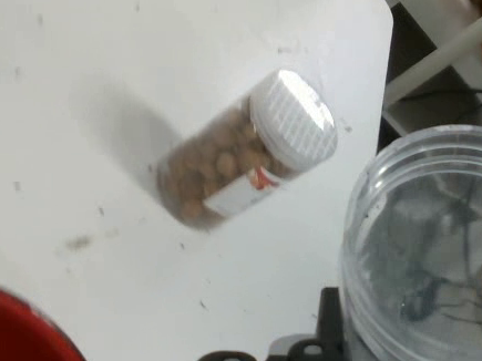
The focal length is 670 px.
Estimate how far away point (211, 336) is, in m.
0.461
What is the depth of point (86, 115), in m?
0.454
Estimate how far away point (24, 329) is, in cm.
31.1
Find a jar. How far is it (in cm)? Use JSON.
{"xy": [276, 133], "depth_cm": 40.7}
